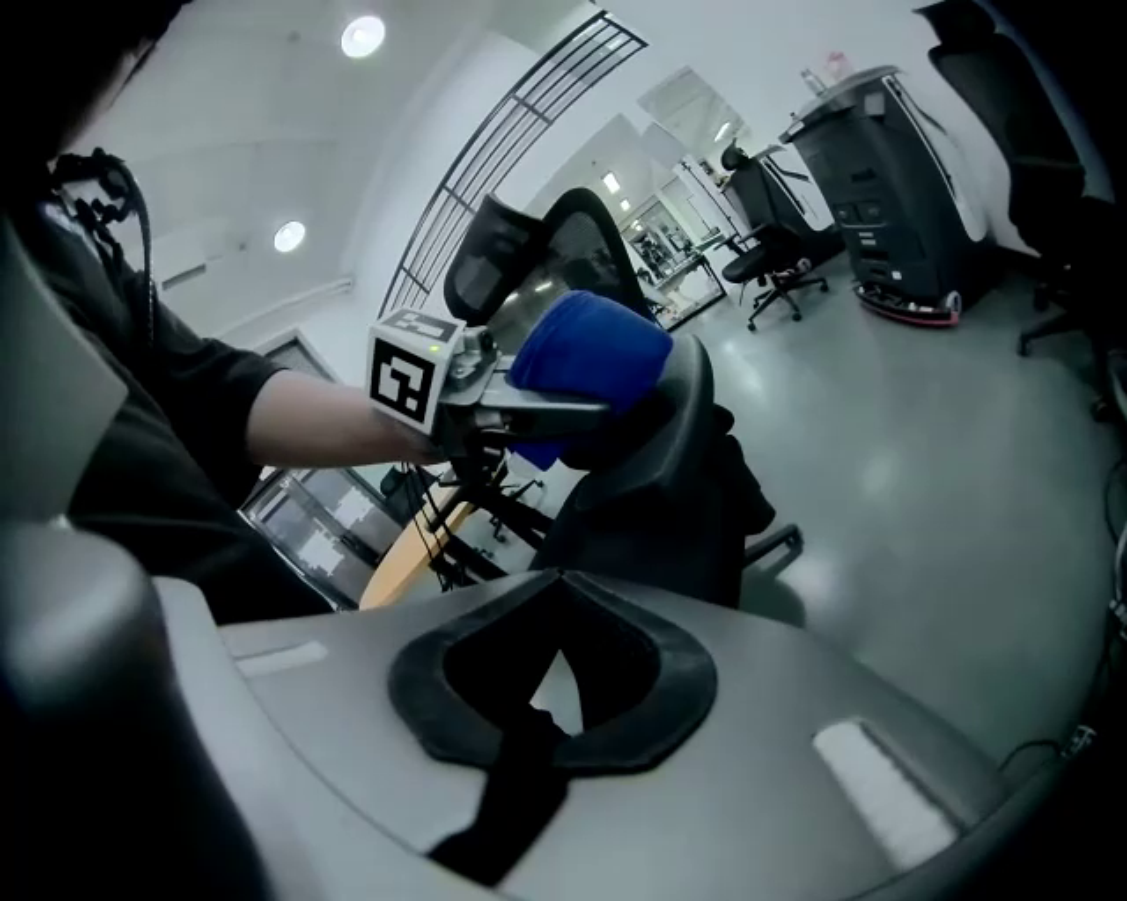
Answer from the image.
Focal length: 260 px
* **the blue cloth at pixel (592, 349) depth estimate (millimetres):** 185
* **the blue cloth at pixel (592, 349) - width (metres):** 0.099
